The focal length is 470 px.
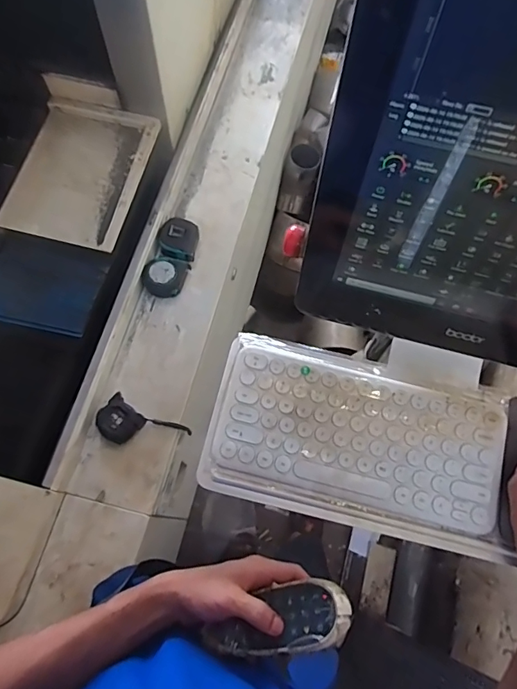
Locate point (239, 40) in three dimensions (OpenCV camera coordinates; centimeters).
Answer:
(-4.7, -75.7, 118.2)

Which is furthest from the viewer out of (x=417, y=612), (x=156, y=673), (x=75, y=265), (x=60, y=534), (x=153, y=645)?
(x=417, y=612)

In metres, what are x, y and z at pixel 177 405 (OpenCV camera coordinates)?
(-0.143, 0.109, 0.844)

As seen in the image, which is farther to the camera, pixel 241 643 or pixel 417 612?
pixel 417 612

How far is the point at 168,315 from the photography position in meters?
0.901

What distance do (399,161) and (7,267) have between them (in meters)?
0.809

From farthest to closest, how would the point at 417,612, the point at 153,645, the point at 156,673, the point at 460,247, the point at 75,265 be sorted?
1. the point at 417,612
2. the point at 75,265
3. the point at 153,645
4. the point at 156,673
5. the point at 460,247

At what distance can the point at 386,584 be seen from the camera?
1431mm

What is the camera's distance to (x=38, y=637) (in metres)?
0.433

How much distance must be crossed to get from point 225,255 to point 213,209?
116 millimetres

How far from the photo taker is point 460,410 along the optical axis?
1.605 feet

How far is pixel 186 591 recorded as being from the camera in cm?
46.2

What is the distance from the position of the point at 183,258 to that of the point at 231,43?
2.058 ft

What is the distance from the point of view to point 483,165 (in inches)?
11.72

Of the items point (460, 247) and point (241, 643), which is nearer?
point (460, 247)

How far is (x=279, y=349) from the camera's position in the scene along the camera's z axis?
1.681ft

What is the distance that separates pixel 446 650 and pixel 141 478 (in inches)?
41.59

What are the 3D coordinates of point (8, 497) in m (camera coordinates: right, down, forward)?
(-0.387, 0.237, 0.733)

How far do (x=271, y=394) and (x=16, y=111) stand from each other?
1.136 meters

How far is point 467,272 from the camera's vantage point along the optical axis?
37.6 cm

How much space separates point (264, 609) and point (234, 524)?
111.3 centimetres

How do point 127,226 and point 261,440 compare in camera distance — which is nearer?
point 261,440

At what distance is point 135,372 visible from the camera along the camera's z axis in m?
0.861
